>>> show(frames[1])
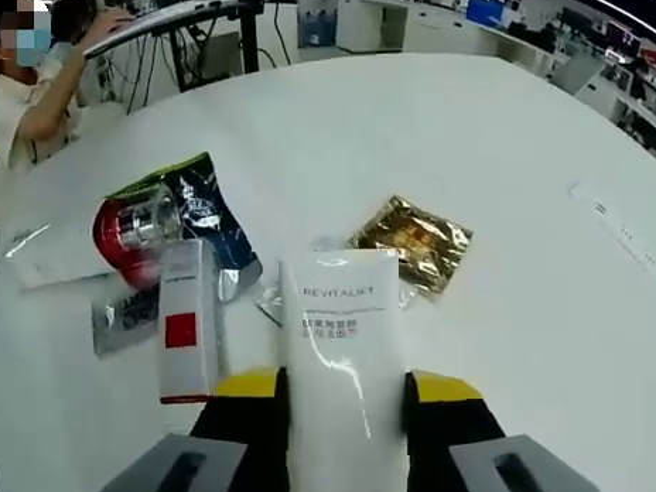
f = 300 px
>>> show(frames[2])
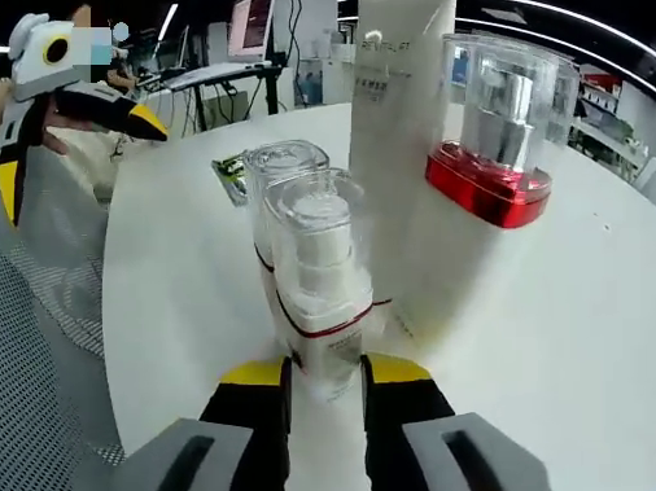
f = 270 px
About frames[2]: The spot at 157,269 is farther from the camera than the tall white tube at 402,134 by 125 millimetres.
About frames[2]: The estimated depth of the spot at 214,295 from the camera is 197 millimetres.
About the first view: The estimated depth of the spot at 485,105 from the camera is 364 millimetres.
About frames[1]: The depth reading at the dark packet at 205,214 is 199 millimetres.
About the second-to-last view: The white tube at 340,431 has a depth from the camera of 101 millimetres.
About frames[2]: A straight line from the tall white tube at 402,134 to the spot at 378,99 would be 19 millimetres long.
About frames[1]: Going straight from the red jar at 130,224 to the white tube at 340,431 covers 157 millimetres.
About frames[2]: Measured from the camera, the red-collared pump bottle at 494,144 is 62 millimetres away.
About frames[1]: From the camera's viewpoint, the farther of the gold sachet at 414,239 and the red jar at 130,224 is the gold sachet.
